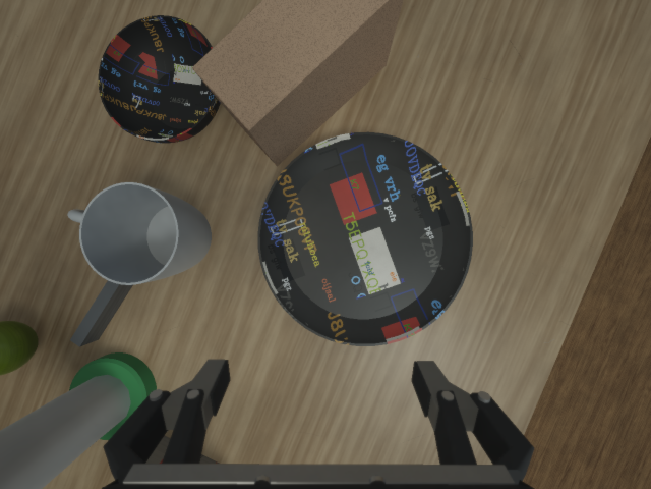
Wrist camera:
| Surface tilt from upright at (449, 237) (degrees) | 53 |
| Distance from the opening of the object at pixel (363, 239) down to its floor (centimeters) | 1.8 |
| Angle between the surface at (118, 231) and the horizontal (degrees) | 85 |
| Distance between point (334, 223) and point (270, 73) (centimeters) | 15.3 |
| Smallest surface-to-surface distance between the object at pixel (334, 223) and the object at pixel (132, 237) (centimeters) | 5.6 |
